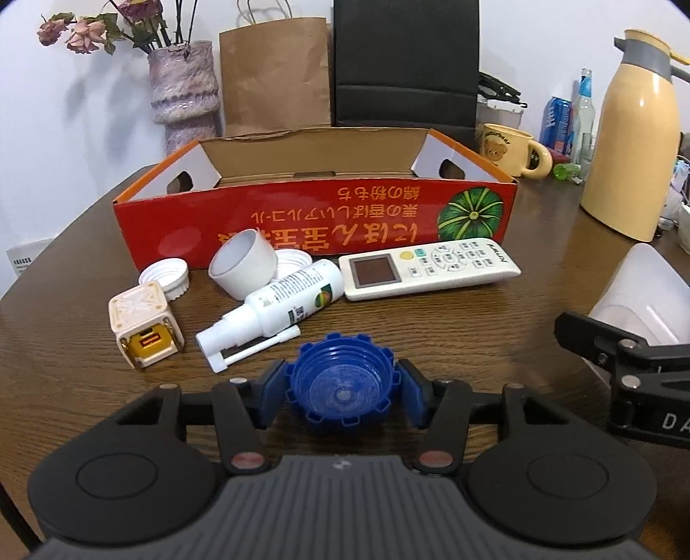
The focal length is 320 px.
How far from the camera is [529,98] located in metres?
0.554

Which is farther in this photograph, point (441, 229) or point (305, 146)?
point (305, 146)

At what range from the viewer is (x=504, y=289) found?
22.7 cm

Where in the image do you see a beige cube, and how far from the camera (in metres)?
[144, 327], 0.154 metres

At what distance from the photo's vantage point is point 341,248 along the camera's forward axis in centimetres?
24.6

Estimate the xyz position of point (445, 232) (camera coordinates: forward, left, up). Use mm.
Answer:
(244, -81, 44)

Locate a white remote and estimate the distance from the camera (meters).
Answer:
(431, 267), 0.215 meters

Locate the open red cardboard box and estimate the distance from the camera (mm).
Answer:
[314,219], 228 mm

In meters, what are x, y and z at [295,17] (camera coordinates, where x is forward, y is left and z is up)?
(0.449, 0.091, 0.514)

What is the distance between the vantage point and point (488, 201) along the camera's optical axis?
0.228 m

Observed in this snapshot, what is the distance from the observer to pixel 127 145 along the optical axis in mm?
567

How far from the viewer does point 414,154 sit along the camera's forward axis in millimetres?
417

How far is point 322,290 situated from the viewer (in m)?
0.193

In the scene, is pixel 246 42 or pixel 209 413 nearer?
pixel 209 413

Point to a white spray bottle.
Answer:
(280, 306)

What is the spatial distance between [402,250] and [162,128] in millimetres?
628

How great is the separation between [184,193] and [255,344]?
0.389 feet

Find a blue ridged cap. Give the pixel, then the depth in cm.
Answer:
(340, 387), 14.0 cm

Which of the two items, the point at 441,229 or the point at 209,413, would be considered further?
the point at 441,229

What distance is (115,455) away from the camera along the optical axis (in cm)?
5.0

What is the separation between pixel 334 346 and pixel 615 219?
43.4cm

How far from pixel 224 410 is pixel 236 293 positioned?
0.131 meters
